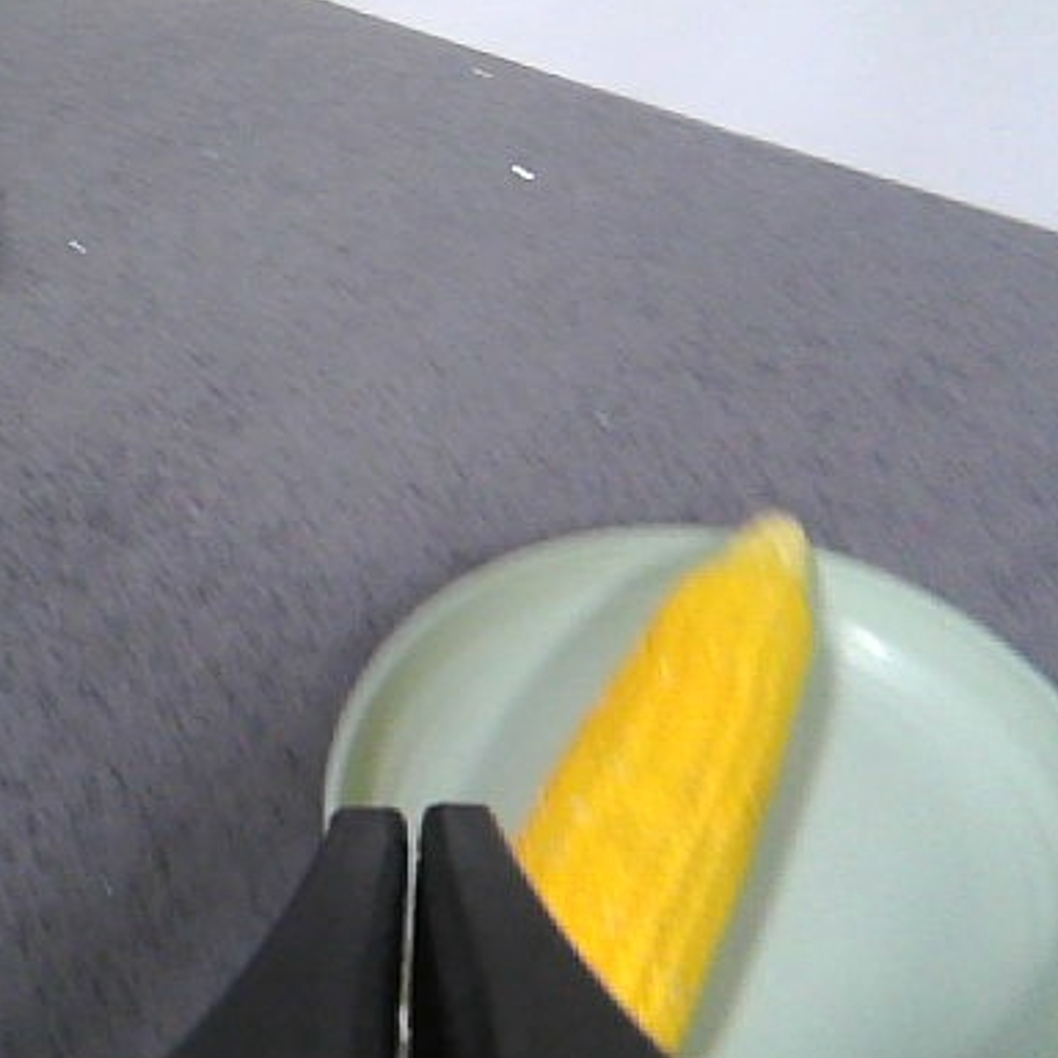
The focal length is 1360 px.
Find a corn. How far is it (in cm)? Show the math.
Location: (640, 841)
Opposite edges: (583, 726), (768, 798)
Span in the image = √((768 − 583)² + (798 − 726)²) = 199 px
Actual span ≈ 4.4 cm
Distance = focal length × actual span / span in the image = 1360 × 4.4 / 199 = 30.1 cm
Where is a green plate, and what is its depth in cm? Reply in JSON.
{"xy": [932, 1001], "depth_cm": 31.4}
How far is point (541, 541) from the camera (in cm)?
42.4
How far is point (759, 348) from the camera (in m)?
0.502
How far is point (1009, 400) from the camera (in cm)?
48.2
